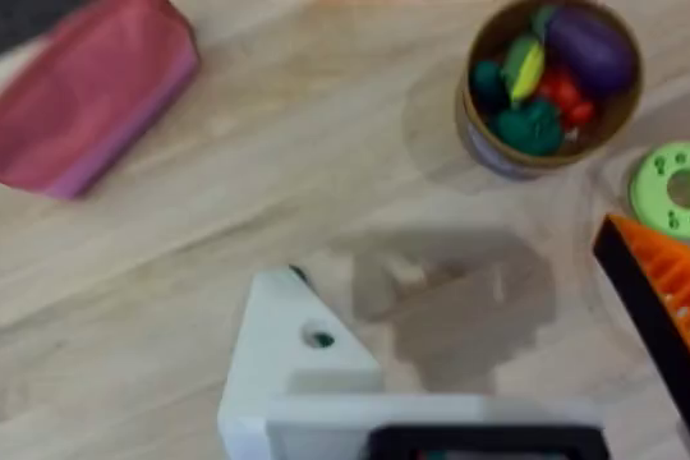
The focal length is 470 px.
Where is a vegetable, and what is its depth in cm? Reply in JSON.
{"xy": [592, 46], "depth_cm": 42.4}
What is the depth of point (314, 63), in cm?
52.6
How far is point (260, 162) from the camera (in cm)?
50.6
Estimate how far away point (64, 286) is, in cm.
49.0
